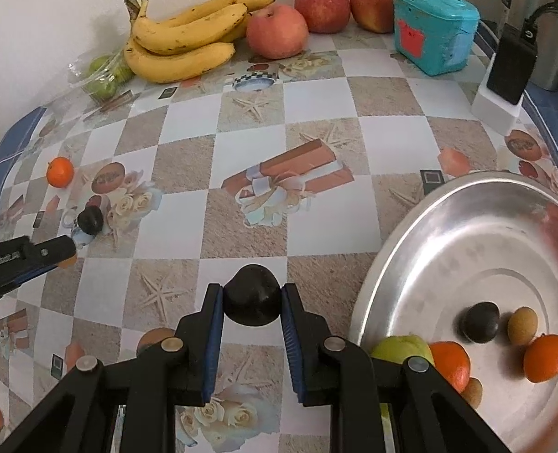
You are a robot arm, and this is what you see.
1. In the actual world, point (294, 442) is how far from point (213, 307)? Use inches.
4.7 inches
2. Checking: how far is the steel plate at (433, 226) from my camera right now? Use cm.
16.2 centimeters
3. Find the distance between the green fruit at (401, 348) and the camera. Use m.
0.117 meters
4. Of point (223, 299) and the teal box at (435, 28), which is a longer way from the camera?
The teal box at (435, 28)
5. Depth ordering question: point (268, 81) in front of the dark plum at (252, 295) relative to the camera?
No
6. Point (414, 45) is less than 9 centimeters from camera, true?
No
